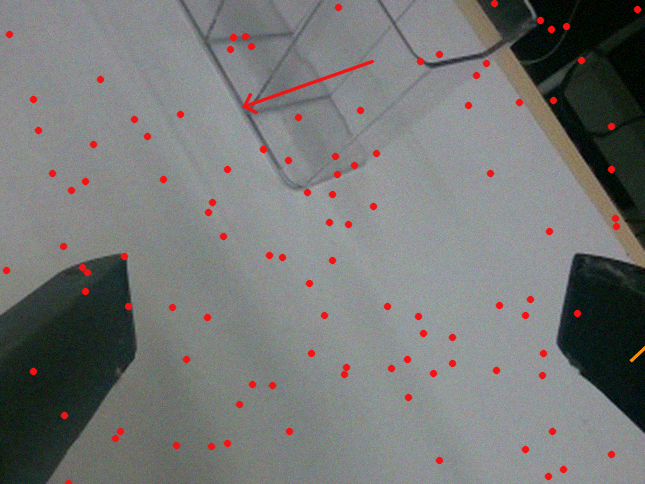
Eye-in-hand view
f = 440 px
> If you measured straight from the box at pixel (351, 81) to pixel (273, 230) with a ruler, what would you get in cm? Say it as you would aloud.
seven centimetres
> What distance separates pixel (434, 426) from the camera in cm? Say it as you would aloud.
nineteen centimetres
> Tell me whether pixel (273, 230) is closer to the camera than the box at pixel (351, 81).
no
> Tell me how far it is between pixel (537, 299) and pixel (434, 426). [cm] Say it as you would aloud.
twelve centimetres
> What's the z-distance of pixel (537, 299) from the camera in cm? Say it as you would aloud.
twenty-seven centimetres
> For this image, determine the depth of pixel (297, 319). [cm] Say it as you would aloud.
eighteen centimetres
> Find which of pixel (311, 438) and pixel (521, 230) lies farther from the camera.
pixel (521, 230)
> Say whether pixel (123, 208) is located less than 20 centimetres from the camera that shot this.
yes
